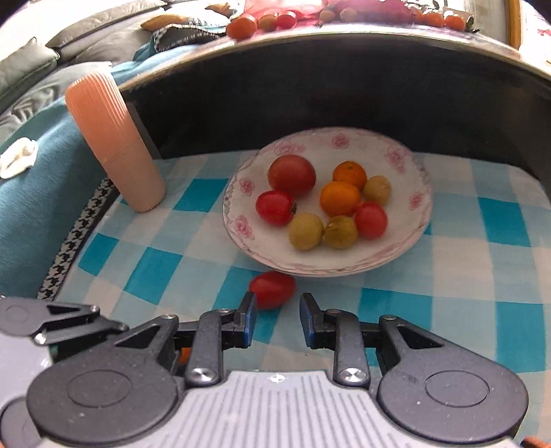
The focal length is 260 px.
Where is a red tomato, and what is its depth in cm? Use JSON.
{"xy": [272, 288], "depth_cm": 17.4}
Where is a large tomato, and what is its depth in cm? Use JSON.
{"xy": [291, 174], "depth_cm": 21.6}
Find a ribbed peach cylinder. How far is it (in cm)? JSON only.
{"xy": [98, 109], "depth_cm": 18.9}
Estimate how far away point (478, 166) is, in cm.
21.2
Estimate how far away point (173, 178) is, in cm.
33.9
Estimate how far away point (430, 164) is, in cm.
23.4
